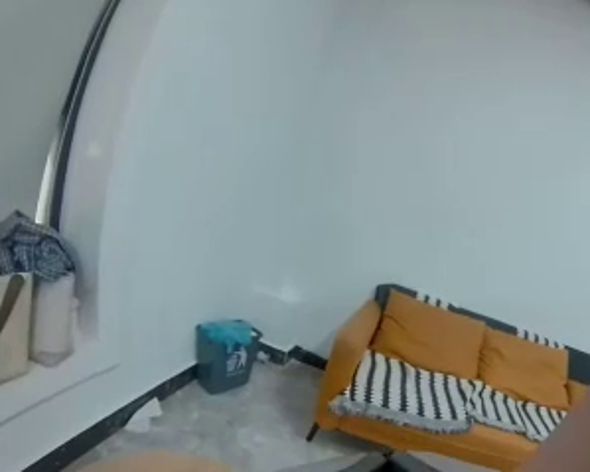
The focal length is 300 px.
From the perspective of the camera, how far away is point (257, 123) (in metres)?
1.35

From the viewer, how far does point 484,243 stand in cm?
134.4

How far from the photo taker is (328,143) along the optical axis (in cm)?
168.6

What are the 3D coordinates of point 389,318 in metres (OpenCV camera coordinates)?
(0.437, 0.389, 1.316)

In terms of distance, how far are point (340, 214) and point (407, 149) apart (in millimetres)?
508

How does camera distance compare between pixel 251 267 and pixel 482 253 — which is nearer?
pixel 482 253

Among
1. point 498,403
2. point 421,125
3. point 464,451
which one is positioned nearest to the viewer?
point 464,451

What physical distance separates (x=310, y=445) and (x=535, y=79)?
85.20 inches

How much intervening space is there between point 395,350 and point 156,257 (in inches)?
40.21

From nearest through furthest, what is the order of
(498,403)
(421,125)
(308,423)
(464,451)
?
(464,451), (498,403), (308,423), (421,125)

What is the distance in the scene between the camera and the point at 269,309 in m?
1.73

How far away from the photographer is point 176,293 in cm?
117.0

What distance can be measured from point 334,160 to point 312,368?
1.22 m

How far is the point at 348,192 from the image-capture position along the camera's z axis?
1.64 meters

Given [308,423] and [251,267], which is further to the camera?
[251,267]

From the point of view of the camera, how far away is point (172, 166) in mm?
1017

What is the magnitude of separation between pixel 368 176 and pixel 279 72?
0.68 metres

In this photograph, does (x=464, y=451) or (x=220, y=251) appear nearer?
(x=464, y=451)

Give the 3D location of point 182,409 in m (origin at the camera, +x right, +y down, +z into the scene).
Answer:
(-0.499, 0.679, 1.117)

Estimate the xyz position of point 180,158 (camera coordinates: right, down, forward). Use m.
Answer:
(-0.386, -0.260, 1.037)

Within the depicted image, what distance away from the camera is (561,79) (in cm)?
116.7

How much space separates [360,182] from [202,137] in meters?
0.85

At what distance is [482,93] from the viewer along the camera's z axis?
135.2 centimetres
